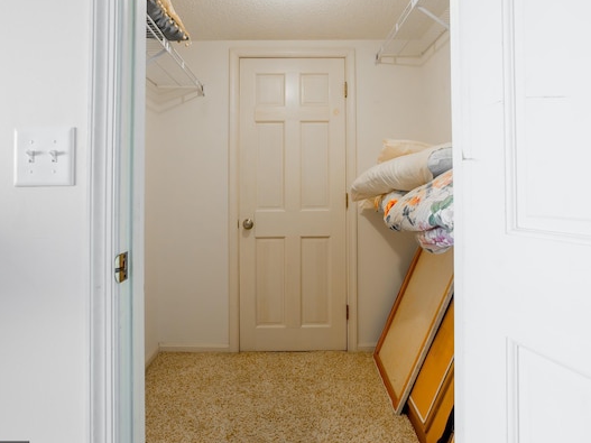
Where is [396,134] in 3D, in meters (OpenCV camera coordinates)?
(0.72, -0.62, 2.70)

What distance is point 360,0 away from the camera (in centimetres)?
224

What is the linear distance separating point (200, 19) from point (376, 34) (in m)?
1.16

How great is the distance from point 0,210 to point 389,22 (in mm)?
2427

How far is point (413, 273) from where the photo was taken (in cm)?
249

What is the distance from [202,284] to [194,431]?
1.14 m

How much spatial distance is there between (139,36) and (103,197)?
0.35 metres

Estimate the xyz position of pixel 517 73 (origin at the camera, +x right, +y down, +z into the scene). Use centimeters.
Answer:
(35, -23, 59)

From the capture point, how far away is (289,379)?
7.49 feet

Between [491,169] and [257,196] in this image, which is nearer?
[491,169]

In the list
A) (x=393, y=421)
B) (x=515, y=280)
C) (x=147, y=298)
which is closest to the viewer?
(x=515, y=280)

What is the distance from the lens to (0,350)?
0.76 meters

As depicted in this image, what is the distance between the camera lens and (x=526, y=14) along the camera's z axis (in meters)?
0.58

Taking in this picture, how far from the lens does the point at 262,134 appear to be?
9.00ft

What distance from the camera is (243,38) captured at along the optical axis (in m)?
2.71

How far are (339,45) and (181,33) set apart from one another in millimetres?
1244

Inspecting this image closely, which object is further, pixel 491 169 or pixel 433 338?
pixel 433 338

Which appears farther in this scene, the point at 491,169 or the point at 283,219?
the point at 283,219

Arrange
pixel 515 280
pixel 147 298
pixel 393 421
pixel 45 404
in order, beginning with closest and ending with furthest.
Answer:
pixel 515 280, pixel 45 404, pixel 393 421, pixel 147 298

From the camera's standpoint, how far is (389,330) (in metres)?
2.49

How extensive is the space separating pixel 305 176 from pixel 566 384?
2308mm

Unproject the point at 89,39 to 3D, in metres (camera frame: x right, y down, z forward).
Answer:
(-0.39, -0.34, 0.75)

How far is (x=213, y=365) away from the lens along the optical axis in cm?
252
